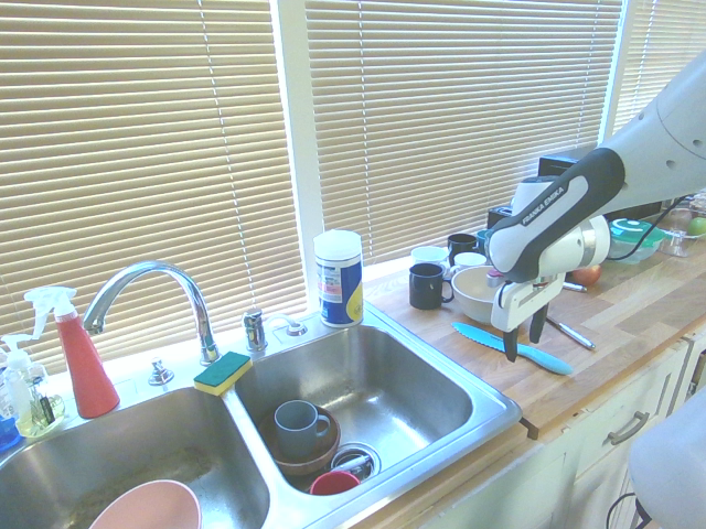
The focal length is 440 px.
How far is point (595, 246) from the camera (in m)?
0.62
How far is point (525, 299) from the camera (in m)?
0.77
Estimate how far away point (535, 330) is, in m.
0.87
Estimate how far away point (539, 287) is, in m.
0.77
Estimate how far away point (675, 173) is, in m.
0.44
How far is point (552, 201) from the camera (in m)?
0.54
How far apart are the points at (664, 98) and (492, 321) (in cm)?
42.8
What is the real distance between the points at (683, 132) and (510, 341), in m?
0.47
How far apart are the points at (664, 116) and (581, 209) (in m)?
0.12
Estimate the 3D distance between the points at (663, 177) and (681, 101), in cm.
7.4
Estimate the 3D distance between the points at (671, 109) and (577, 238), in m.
0.23
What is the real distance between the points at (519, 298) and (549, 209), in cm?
24.1
